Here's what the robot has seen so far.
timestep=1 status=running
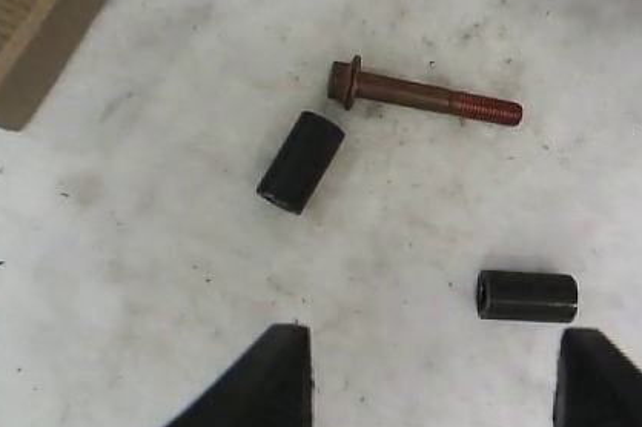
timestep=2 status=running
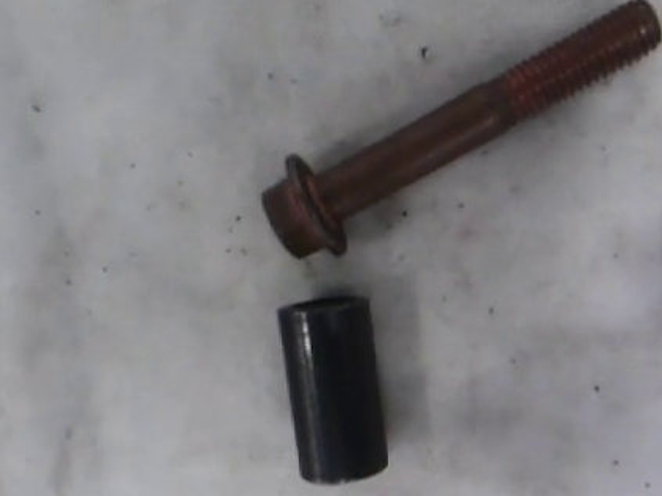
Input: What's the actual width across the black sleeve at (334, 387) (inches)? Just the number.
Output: 0.7
